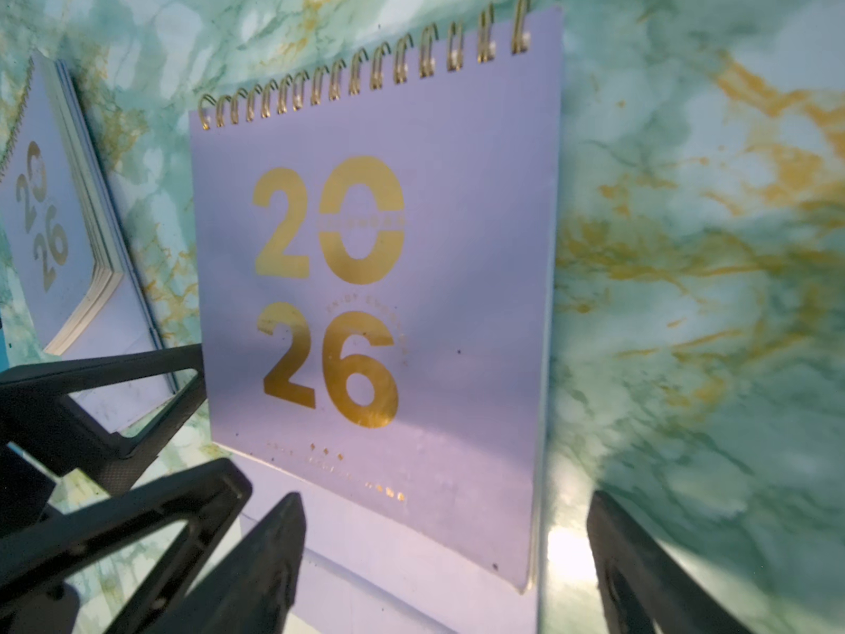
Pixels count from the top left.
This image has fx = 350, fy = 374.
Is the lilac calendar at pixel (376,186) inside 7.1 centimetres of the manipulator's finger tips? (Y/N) N
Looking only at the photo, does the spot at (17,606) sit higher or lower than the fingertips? lower
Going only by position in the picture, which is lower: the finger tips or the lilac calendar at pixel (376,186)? the finger tips
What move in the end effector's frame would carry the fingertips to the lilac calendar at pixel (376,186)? 1.9 centimetres left, 7.1 centimetres up and 5.1 centimetres forward
